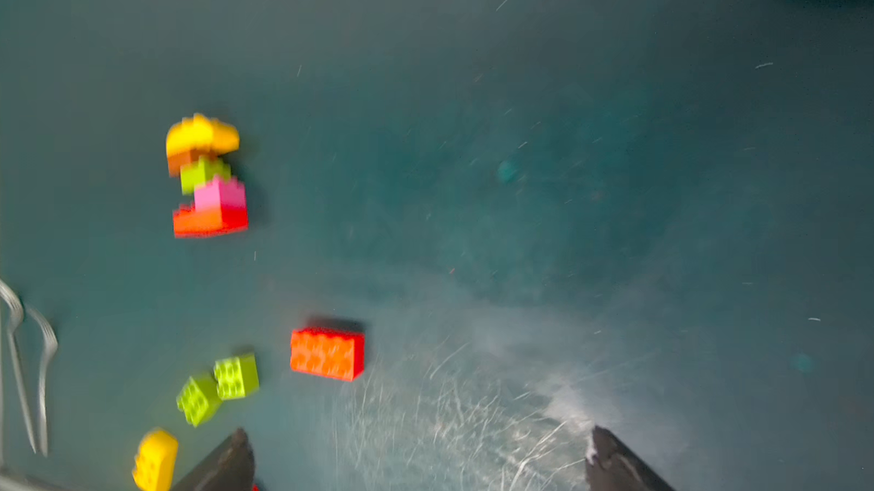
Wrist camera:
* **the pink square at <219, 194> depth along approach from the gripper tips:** 26.5 centimetres
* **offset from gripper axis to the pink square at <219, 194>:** 18.0 centimetres left, 2.4 centimetres down
